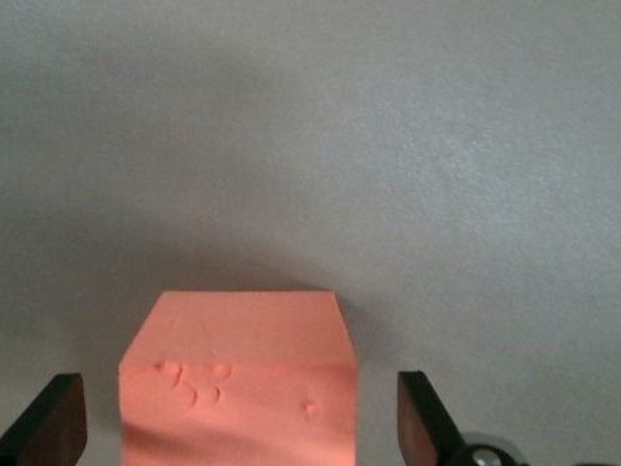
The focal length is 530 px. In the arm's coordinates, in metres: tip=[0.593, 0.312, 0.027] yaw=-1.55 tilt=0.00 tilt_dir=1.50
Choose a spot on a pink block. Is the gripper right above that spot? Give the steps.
Pink block: at (238, 381)
Going straight down, the gripper lands at: (241, 378)
Error right in the image ≈ 0.001 m
Error up in the image ≈ 0.013 m
Image right, in the arm's axes = (cos(yaw), sin(yaw)) = (cos(-1.55), sin(-1.55)) = (0.021, -1.000)
Image up, in the arm's axes = (-sin(yaw), cos(yaw)) = (1.000, 0.021)
Move = error right × image right + error up × image up = 0.001 × (0.021, -1.000) + 0.013 × (1.000, 0.021) = (0.013, -0.001) m
New position = tip + move = (0.593, 0.312) + (0.013, -0.001) = (0.606, 0.311) m
Length of the move = √(0.013² + (-0.001)²) = 0.013 m
Lined up (within 0.02 m)? 0.013 < 0.02, so yes
